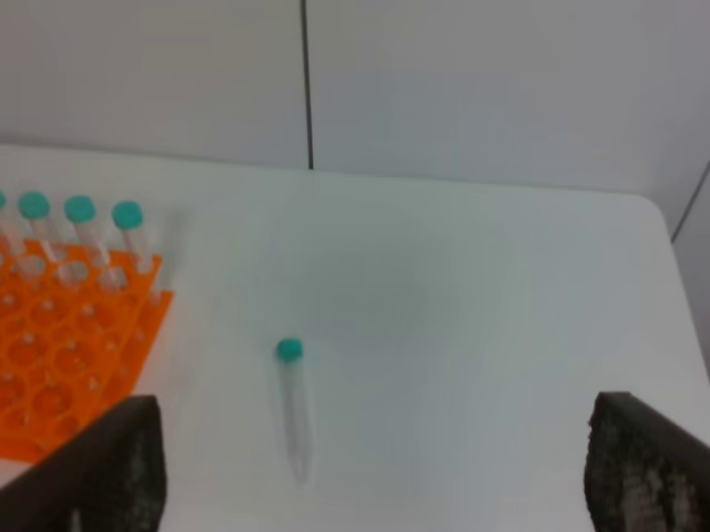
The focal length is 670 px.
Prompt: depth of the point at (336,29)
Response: The camera is separated from the point at (336,29) by 581 millimetres.

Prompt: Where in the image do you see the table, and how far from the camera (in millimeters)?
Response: (478,331), 572 millimetres

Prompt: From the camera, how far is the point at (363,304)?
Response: The distance between the lens and the point at (363,304) is 587 millimetres.

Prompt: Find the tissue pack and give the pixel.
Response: I don't see any tissue pack in this image.

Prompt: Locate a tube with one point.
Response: (294,412)

